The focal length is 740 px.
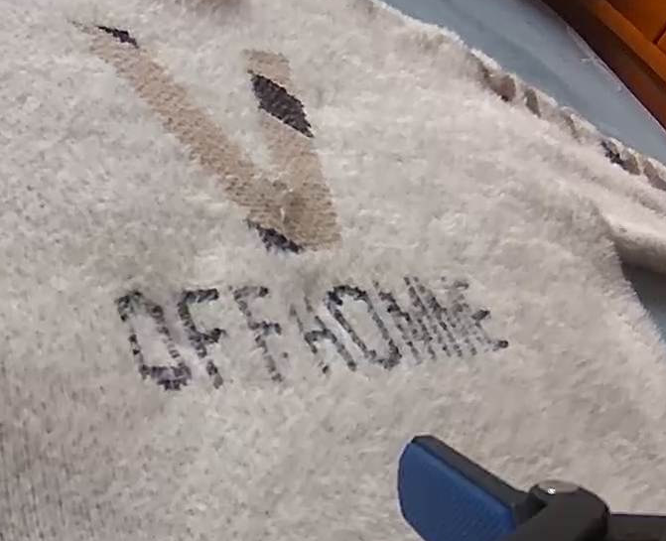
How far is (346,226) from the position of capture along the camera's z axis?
26.9cm

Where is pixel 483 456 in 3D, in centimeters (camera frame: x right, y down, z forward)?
(4.9, 5.7, 22.6)

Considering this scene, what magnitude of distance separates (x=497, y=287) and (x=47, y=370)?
0.193 m

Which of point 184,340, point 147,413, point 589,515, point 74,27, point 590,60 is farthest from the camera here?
point 590,60

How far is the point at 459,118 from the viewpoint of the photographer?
404 millimetres

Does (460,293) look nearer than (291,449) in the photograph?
No

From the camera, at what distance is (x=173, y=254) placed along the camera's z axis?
21.2 cm

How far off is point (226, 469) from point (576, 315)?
8.23 inches

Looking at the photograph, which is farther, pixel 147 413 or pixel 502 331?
pixel 502 331

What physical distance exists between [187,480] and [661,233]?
16.17 inches

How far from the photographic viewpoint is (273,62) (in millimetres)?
338

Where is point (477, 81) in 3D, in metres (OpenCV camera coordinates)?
(0.100, -0.123, 0.476)

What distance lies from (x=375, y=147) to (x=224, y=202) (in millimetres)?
105

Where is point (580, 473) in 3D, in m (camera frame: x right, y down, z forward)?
(0.092, 0.071, 0.252)

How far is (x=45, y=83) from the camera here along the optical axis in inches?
9.21

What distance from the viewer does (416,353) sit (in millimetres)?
241

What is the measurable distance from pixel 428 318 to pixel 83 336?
12.7cm

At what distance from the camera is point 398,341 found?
241 millimetres

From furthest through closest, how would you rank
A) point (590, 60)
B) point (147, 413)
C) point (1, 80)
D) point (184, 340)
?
point (590, 60)
point (1, 80)
point (184, 340)
point (147, 413)

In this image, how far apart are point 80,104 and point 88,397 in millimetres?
119

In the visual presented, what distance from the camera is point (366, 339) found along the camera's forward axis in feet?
0.763

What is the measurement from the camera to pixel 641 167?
0.598 metres

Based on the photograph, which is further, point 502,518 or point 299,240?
point 299,240
